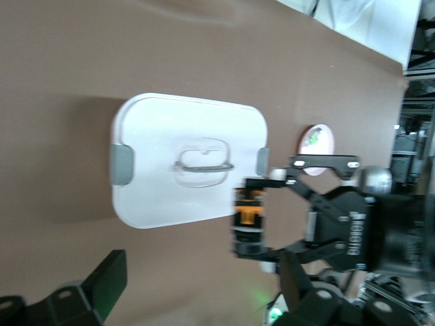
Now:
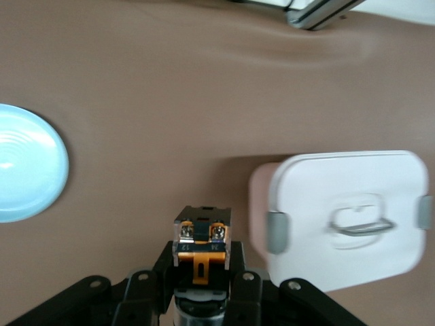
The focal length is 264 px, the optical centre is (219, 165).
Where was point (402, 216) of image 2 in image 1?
[244, 163]
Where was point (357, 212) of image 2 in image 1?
[205, 155]
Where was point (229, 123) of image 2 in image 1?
[90, 60]
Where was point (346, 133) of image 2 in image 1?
[215, 91]
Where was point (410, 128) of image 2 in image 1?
[273, 97]
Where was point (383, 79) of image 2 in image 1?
[252, 48]
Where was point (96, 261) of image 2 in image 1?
out of view
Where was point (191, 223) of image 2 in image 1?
moved
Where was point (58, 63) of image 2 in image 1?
out of view
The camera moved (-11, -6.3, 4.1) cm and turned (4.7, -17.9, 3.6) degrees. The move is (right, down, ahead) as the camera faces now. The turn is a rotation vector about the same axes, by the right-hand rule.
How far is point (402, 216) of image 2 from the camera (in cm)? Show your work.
In image 1: (244, 163)
Lens distortion: small
Without the rotation = (244, 163) rotated by (-4.7, 17.9, -3.6) degrees = (333, 181)
Disparity in x = 333 - 402 = -69 px
Pixels from centre = 333 - 219 = 114 px
Depth = (focal length · move right - pixels from centre · move ahead) / disparity = (264 · (-11) - 114 · 4.1) / (-69) = (-2904 - 467.4) / (-69) = -3371.4 / (-69) = 48.9 cm
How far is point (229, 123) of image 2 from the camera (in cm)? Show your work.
In image 1: (90, 60)
Lens distortion: small
Without the rotation = (90, 60) rotated by (-4.7, 17.9, -3.6) degrees = (178, 98)
Disparity in x = 178 - 229 = -51 px
Pixels from centre = 178 - 219 = -41 px
Depth = (focal length · move right - pixels from centre · move ahead) / disparity = (264 · (-11) - (-41) · 4.1) / (-51) = (-2904 - (-168.1)) / (-51) = -2735.9 / (-51) = 53.6 cm
